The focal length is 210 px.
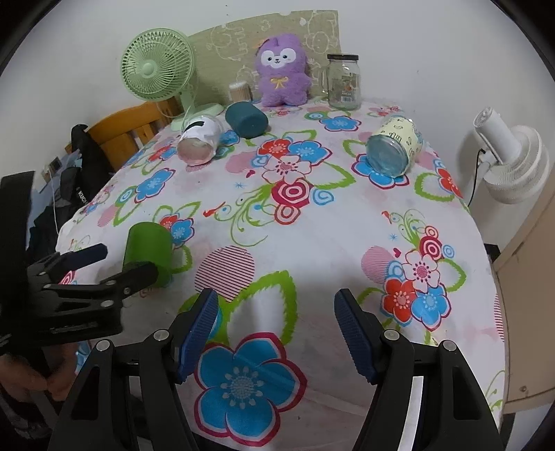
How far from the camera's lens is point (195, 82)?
1.607 ft

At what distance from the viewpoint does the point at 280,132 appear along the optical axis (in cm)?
36.6

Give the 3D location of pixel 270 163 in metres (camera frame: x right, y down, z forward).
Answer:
(-0.009, -0.107, 0.298)

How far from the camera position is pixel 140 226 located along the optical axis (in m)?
0.175

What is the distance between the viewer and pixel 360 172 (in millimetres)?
256

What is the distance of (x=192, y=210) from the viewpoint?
0.850 feet

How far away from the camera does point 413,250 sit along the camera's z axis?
0.174 m

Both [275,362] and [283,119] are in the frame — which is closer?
[275,362]

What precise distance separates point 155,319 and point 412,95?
76.9cm

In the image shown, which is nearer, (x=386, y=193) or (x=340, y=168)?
(x=386, y=193)

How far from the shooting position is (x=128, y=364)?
0.189 ft

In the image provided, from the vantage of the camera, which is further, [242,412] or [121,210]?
[121,210]

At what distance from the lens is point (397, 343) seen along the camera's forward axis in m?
0.066

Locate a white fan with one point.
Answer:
(510, 162)

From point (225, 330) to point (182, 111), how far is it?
785mm

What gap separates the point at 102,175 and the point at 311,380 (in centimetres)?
116.3

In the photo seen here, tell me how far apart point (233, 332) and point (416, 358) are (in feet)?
0.436

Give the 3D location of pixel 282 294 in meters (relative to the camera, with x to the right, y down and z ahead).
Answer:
(0.005, 0.047, 0.171)
